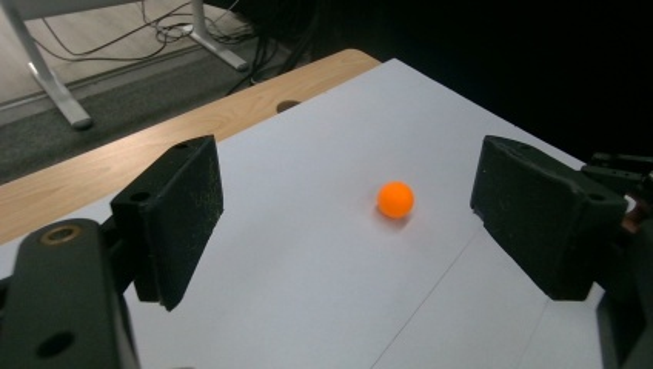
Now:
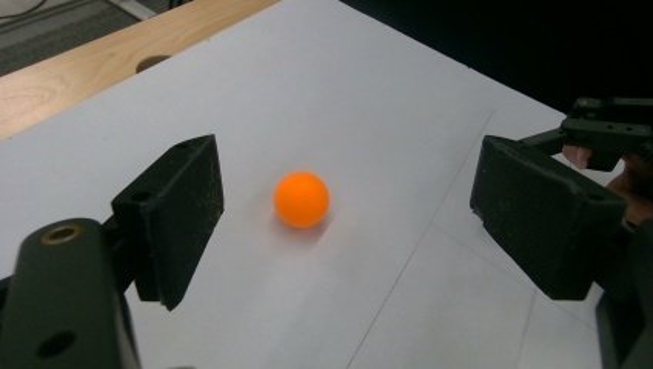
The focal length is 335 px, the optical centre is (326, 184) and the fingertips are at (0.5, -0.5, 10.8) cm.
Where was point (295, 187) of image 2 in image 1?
[392, 191]
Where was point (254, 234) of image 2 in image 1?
[361, 219]
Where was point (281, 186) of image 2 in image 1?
[382, 190]
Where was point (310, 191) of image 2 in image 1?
[401, 194]
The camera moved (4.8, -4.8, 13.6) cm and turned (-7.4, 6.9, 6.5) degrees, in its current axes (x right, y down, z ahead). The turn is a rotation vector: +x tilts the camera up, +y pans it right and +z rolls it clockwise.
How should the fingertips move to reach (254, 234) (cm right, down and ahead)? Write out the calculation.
Match in image 1: (361, 219)
Lens distortion: small
With the camera's turn undone = (361, 219) rotated by (7.4, -6.9, -6.5) degrees = (322, 174)
Shift in x = 322 − 254 = 68 px
Pixels from centre = 322 − 326 = -4 px
Depth = (focal length × move right − pixels from centre × move ahead) ÷ shift = (335 × 4.8 − (-4) × 13.6) ÷ 68 = (1608 − (-54.4)) ÷ 68 = 1662.4 ÷ 68 = 24.4 cm
Right of the camera = (x − centre x) × depth ÷ focal length = (254 − 326) × 24.4 ÷ 335 = -5.2 cm
Down from the camera = (y − centre y) × depth ÷ focal length = (234 − 184) × 24.4 ÷ 335 = 3.6 cm
From the fingertips = (right, down, depth) − fingertips = (-5.2, 3.6, 24.4) − (0.5, -0.5, 10.8) = (-5.7, 4.1, 13.6) cm
Between the fingers? no
